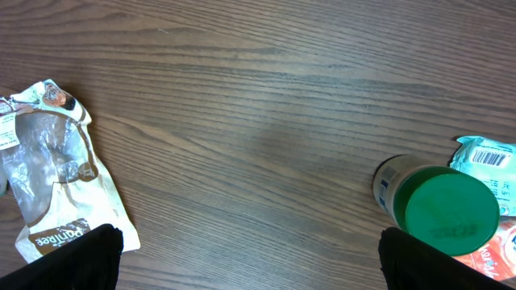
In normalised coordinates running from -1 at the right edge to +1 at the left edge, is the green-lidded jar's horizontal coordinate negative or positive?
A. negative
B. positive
A.
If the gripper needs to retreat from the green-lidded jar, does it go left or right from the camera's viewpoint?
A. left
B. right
A.
